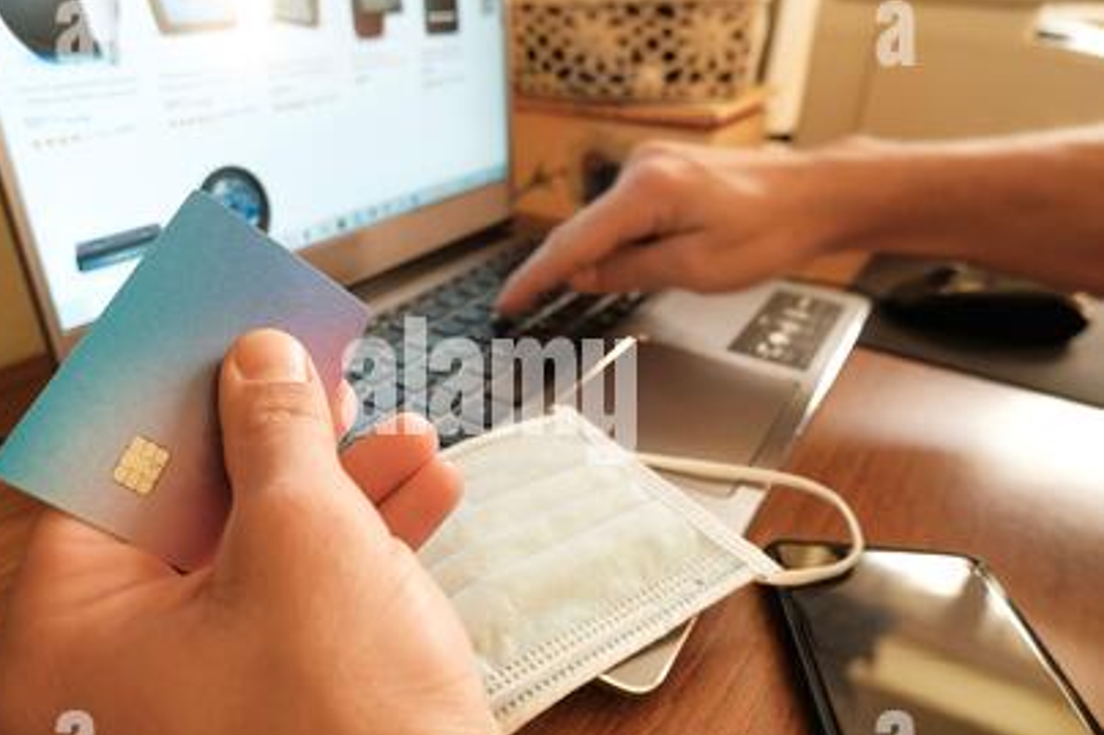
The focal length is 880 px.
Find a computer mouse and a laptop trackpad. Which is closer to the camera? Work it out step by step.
Computer mouse: pixel (987, 307), depth ≈ 43.3 cm
Laptop trackpad: pixel (703, 408), depth ≈ 36.7 cm
Comparison: 36.7 < 43.3
Closer: laptop trackpad
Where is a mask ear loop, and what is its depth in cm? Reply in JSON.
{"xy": [774, 482], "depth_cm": 31.9}
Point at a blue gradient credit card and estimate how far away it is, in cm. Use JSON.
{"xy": [168, 383], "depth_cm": 24.2}
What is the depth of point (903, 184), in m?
0.463
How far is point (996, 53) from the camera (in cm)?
58.0
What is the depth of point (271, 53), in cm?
38.2
